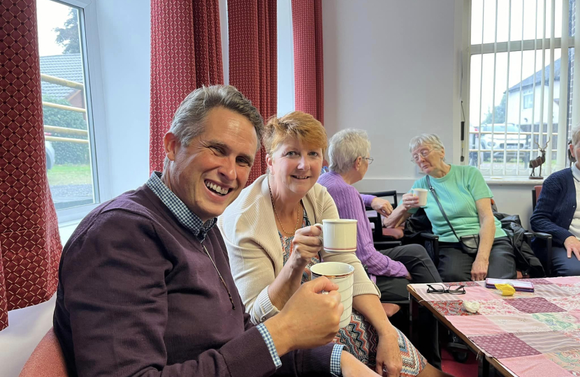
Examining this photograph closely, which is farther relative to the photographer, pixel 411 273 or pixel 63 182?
pixel 411 273

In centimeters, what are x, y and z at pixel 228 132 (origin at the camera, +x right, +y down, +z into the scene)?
(-16, -14, 90)

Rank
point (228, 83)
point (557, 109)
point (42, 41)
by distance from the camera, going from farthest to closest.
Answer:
1. point (557, 109)
2. point (228, 83)
3. point (42, 41)

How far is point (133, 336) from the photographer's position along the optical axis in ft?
2.00

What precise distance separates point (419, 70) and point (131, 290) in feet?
13.9

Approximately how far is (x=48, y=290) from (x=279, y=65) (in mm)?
3547

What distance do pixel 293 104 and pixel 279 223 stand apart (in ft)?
8.66

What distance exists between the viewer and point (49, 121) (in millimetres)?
1499

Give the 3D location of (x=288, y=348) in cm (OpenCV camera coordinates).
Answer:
(0, 35, 76)

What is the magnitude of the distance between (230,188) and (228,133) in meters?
0.14

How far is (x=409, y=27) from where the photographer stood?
13.5 feet

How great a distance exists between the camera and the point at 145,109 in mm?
1688

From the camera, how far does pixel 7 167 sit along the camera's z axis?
2.39ft

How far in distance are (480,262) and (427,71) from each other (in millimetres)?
2542

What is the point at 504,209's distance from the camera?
4012 mm

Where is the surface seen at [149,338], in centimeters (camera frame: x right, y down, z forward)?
(-26, 27, 64)

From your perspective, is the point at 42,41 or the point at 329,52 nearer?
the point at 42,41

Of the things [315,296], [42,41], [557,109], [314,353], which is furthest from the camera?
[557,109]

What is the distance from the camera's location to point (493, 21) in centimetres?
411

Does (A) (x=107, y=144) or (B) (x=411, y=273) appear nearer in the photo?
(A) (x=107, y=144)

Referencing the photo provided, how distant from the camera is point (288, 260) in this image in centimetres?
119

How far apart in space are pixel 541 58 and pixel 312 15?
2.68 metres

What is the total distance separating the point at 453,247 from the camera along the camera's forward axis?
104 inches
